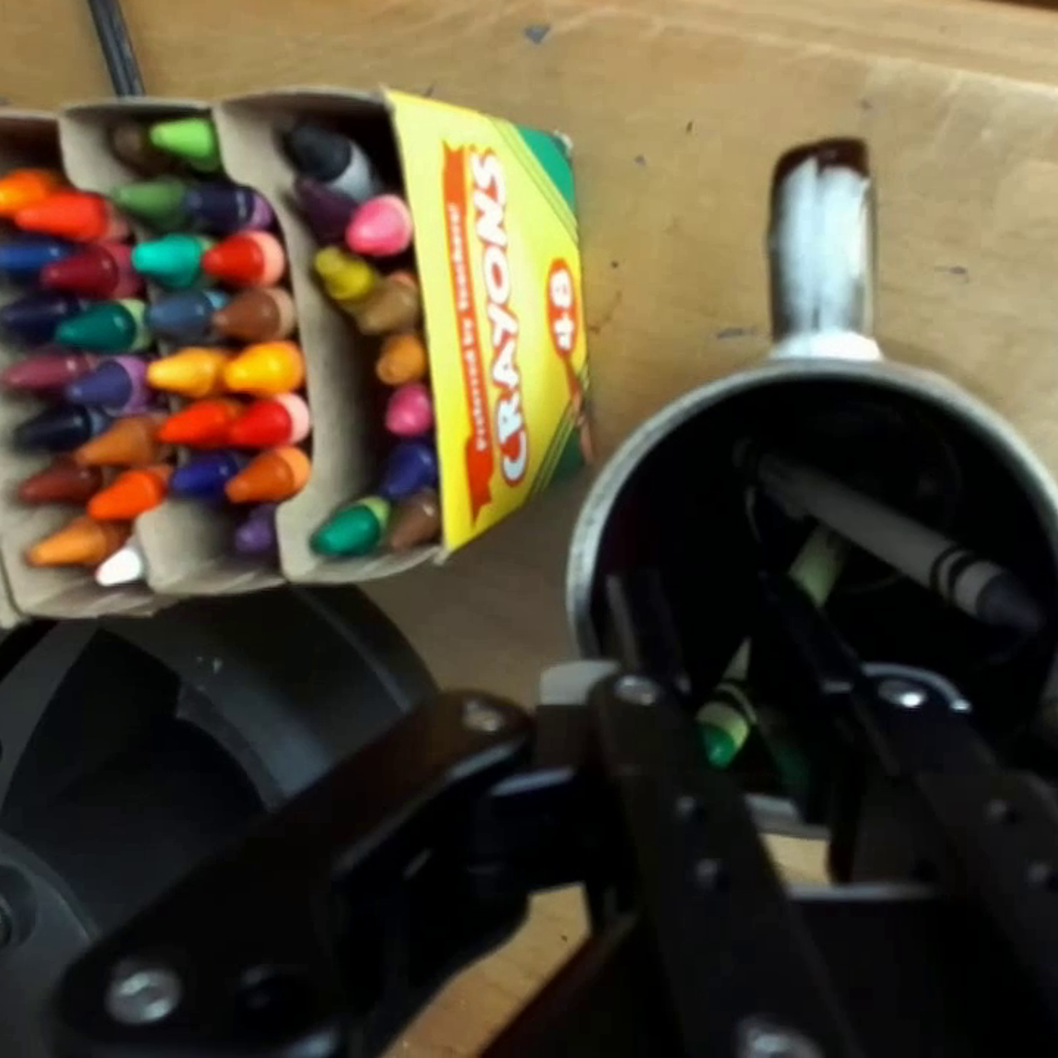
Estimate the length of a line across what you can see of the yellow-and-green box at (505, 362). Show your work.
Actual span ~ 7.3 cm
Endpoints: (475, 111), (523, 504)
Span in pixels = sqrt((523 - 475)**2 + (504 - 111)**2) = 396 px
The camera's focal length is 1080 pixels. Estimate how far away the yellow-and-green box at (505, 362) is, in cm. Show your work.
Depth = focal length * actual span / span in pixels = 1080 * 7.3 / 396 = 19.9 cm
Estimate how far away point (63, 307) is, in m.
0.161
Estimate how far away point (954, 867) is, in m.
0.092
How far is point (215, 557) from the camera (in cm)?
17.5
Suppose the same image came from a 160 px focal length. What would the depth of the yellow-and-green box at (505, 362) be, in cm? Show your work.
Depth = focal length * actual span / span in pixels = 160 * 7.3 / 396 = 2.9 cm
